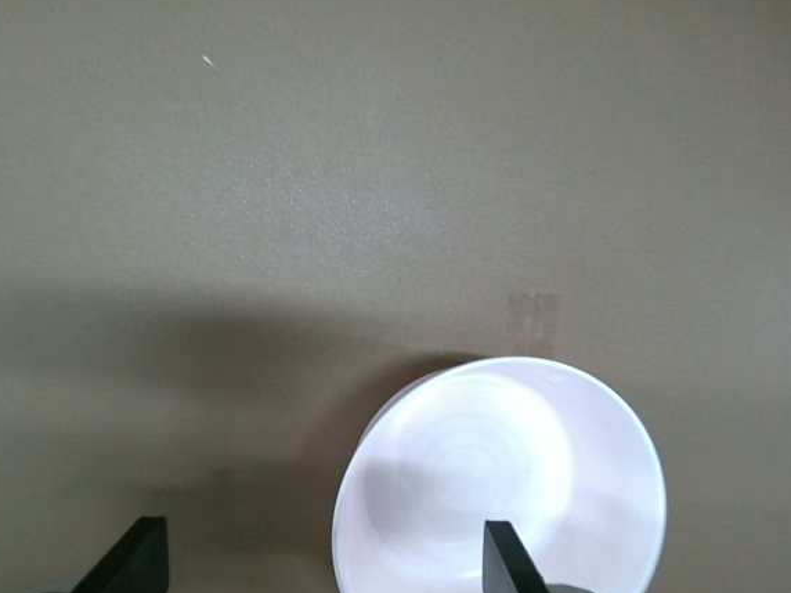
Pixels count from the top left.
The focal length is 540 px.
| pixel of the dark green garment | No dark green garment in this image. |
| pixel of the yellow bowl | No yellow bowl in view. |
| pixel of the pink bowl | 502,494 |
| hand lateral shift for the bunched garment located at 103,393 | No bunched garment visible. |
